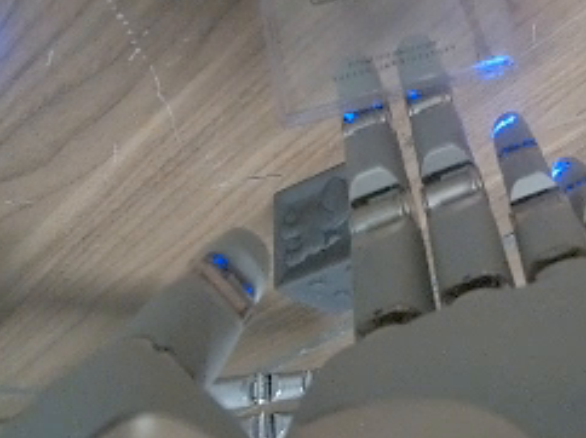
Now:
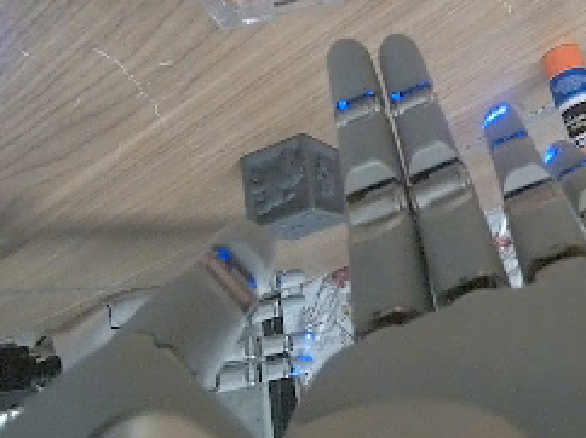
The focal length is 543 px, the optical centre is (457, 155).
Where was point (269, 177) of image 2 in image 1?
[309, 217]
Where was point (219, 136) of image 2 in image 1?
[245, 150]
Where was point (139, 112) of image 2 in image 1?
[135, 89]
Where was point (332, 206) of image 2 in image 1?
hidden
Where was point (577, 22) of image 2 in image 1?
out of view
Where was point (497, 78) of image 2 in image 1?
out of view
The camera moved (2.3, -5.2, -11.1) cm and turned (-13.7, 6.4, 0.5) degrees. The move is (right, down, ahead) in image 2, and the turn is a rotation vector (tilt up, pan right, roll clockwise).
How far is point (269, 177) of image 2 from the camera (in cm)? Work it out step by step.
Match in image 1: (309, 217)
Lens distortion: small
Without the rotation = (309, 217) rotated by (13.7, -6.4, -0.5) degrees = (241, 88)
Shift in y = 88 - 177 = -89 px
Pixels from centre = 88 - 155 = -67 px
Depth = (focal length · move down - pixels from centre · move ahead) / shift = (543 · (-5.2) - (-67) · (-11.1)) / (-89) = (-2823.6 - 743.7) / (-89) = -3567.3 / (-89) = 40.1 cm
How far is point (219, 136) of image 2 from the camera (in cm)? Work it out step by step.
Match in image 1: (245, 150)
Lens distortion: small
Without the rotation = (245, 150) rotated by (13.7, -6.4, -0.5) degrees = (162, 16)
Shift in y = 16 - 136 = -120 px
Pixels from centre = 16 - 155 = -139 px
Depth = (focal length · move down - pixels from centre · move ahead) / shift = (543 · (-5.2) - (-139) · (-11.1)) / (-120) = (-2823.6 - 1542.9) / (-120) = -4366.5 / (-120) = 36.4 cm
